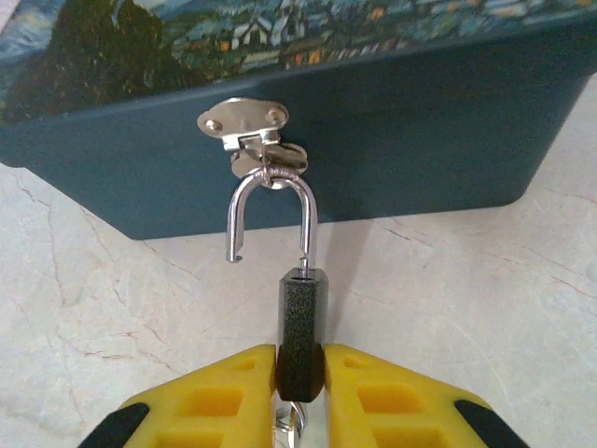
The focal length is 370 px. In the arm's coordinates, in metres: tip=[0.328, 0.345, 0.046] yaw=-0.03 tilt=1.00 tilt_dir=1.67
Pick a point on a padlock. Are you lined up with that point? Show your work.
Padlock: at (301, 317)
Spot straight below the gripper: (300, 363)
Offset right in the image ≈ 0.004 m
Offset up in the image ≈ 0.008 m
Image right, in the arm's axes = (cos(yaw), sin(yaw)) = (cos(-0.03), sin(-0.03)) = (1.000, -0.030)
Image up, in the arm's axes = (-sin(yaw), cos(yaw)) = (0.030, 1.000)
Move = offset right × image right + offset up × image up = 0.004 × (1.000, -0.030) + 0.008 × (0.030, 1.000) = (0.004, 0.008) m
New position = tip + move = (0.328, 0.345) + (0.004, 0.008) = (0.332, 0.353) m
Distance to move = √(0.004² + 0.008²) = 0.009 m
Lined up (within 0.02 m)? 0.009 < 0.02, so yes
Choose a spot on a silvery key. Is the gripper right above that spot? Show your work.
Silvery key: at (291, 425)
Spot straight below the gripper: (300, 363)
Offset right in the image ≈ -0.007 m
Offset up in the image ≈ -0.013 m
Image right, in the arm's axes = (cos(yaw), sin(yaw)) = (cos(-0.03), sin(-0.03)) = (1.000, -0.030)
Image up, in the arm's axes = (-sin(yaw), cos(yaw)) = (0.030, 1.000)
Move = offset right × image right + offset up × image up = -0.007 × (1.000, -0.030) + (-0.013) × (0.030, 1.000) = (-0.007, -0.013) m
New position = tip + move = (0.328, 0.345) + (-0.007, -0.013) = (0.321, 0.332) m
Distance to move = √((-0.007)² + (-0.013)²) = 0.015 m
Lined up (within 0.02 m)? 0.015 < 0.02, so yes
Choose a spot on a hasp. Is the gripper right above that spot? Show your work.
Hasp: at (244, 119)
Spot straight below the gripper: (300, 363)
Offset right in the image ≈ -0.003 m
Offset up in the image ≈ 0.048 m
Image right, in the arm's axes = (cos(yaw), sin(yaw)) = (cos(-0.03), sin(-0.03)) = (1.000, -0.030)
Image up, in the arm's axes = (-sin(yaw), cos(yaw)) = (0.030, 1.000)
Move = offset right × image right + offset up × image up = -0.003 × (1.000, -0.030) + 0.048 × (0.030, 1.000) = (-0.002, 0.048) m
New position = tip + move = (0.328, 0.345) + (-0.002, 0.048) = (0.326, 0.393) m
Distance to move = √((-0.002)² + 0.048²) = 0.048 m
Lined up (within 0.02 m)? 0.048 ≥ 0.02, so no
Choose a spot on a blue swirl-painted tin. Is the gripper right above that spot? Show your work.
Blue swirl-painted tin: at (420, 112)
Spot straight below the gripper: (300, 363)
Offset right in the image ≈ 0.037 m
Offset up in the image ≈ 0.052 m
Image right, in the arm's axes = (cos(yaw), sin(yaw)) = (cos(-0.03), sin(-0.03)) = (1.000, -0.030)
Image up, in the arm's axes = (-sin(yaw), cos(yaw)) = (0.030, 1.000)
Move = offset right × image right + offset up × image up = 0.037 × (1.000, -0.030) + 0.052 × (0.030, 1.000) = (0.039, 0.051) m
New position = tip + move = (0.328, 0.345) + (0.039, 0.051) = (0.367, 0.396) m
Distance to move = √(0.039² + 0.051²) = 0.064 m
Lined up (within 0.02 m)? 0.064 ≥ 0.02, so no
